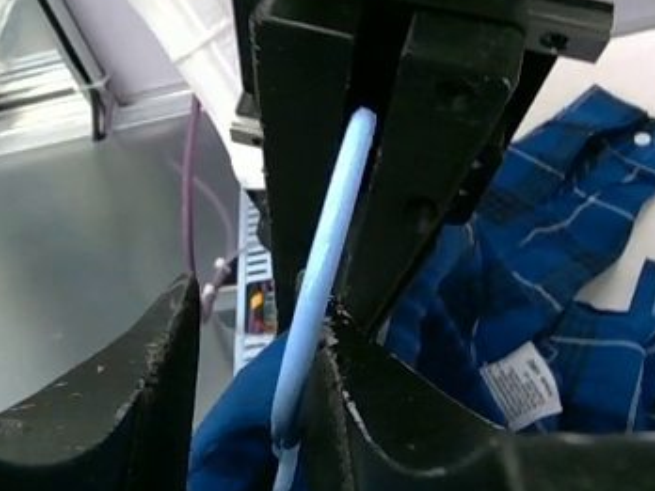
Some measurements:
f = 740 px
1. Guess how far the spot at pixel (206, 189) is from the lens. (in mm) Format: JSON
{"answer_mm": 733}
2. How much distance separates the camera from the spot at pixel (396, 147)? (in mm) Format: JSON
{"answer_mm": 159}
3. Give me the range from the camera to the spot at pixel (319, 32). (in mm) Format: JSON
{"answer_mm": 141}
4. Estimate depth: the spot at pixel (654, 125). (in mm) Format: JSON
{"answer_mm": 647}
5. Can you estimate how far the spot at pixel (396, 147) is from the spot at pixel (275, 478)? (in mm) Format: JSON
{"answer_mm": 76}
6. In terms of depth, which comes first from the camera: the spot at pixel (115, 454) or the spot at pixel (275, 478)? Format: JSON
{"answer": "spot at pixel (115, 454)"}
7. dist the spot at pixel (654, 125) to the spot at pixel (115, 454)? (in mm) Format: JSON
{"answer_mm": 665}
